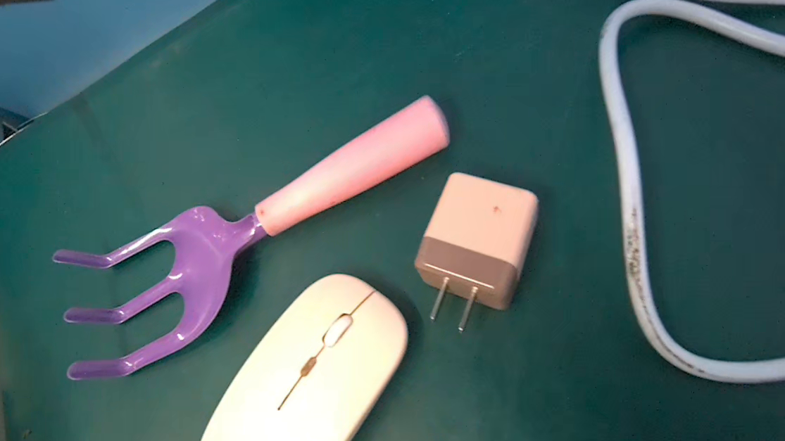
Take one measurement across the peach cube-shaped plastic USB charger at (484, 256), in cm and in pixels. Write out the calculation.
Physical size: about 4.3 cm
Edge pixels: (423, 237), (522, 269)
Size in the image = sqrt((522 - 423)^2 + (269 - 237)^2) = 104 px
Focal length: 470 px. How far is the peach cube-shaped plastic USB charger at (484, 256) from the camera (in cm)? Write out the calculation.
Distance = focal length * physical size / size in the image = 470 * 4.3 / 104 = 19.4 cm
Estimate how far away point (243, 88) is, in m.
0.294
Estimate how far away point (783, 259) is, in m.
0.190
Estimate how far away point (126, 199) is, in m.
0.288
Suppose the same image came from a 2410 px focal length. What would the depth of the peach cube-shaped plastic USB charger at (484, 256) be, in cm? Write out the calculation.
Distance = focal length * physical size / size in the image = 2410 * 4.3 / 104 = 99.6 cm
